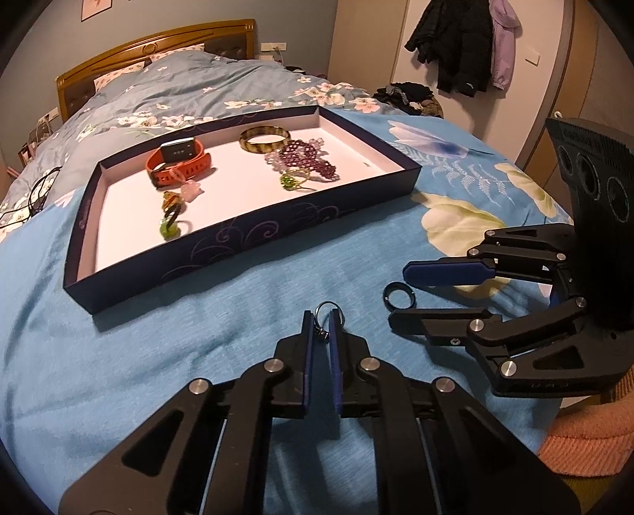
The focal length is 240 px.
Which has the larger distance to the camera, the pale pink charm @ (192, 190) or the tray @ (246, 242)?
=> The pale pink charm
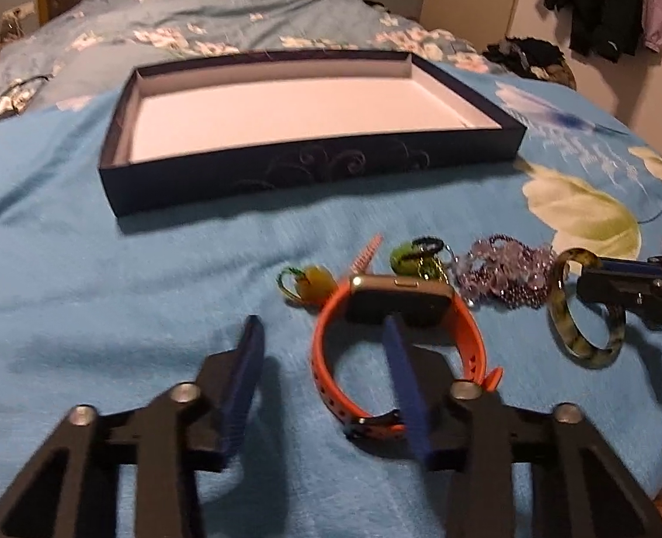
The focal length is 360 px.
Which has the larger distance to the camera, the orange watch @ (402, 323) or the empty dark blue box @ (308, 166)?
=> The empty dark blue box
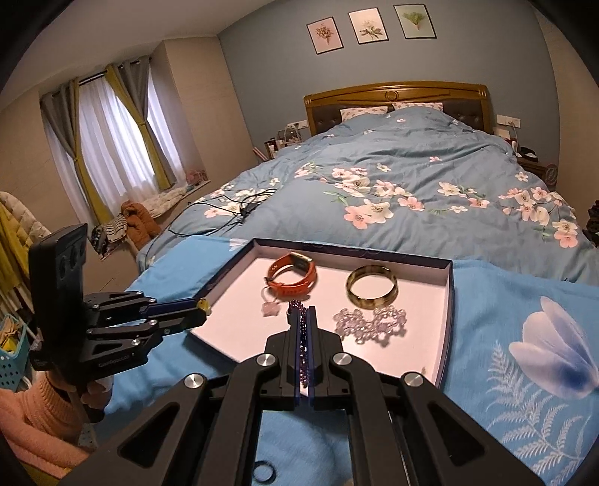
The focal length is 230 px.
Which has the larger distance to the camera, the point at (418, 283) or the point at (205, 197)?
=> The point at (205, 197)
